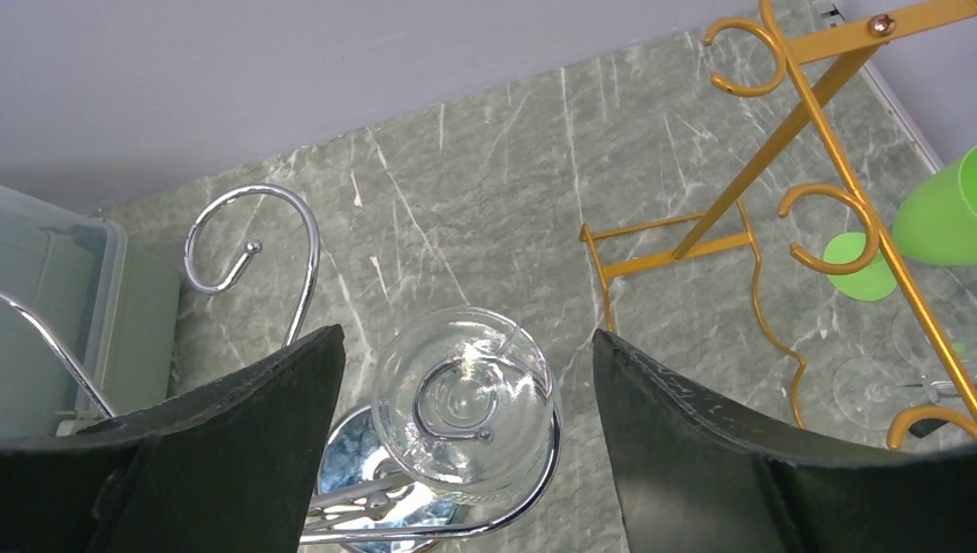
Relative to the gold rack at [849, 40], the green cup at [934, 227] in camera depth is farther.
The vertical direction in the picture that takes the green cup at [934, 227] to the gold rack at [849, 40] is up.
The sideways direction that takes the gripper toward the green cup at [934, 227] is right.
